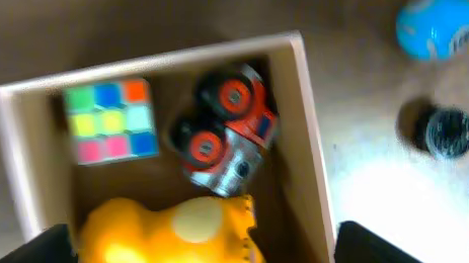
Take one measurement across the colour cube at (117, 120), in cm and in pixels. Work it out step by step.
Actual span ~ 5.9 cm
Edges: (70, 127), (152, 115)
Span in the image = sqrt((152 - 70)**2 + (127 - 115)**2) = 83 px
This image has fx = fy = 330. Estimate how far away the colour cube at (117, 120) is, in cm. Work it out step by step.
Depth = focal length * actual span / span in the image = 330 * 5.9 / 83 = 23.5 cm
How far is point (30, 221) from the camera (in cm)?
19.5
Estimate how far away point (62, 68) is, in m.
0.29
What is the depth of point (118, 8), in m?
0.29
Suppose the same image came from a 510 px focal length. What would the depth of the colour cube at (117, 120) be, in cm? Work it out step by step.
Depth = focal length * actual span / span in the image = 510 * 5.9 / 83 = 36.3 cm
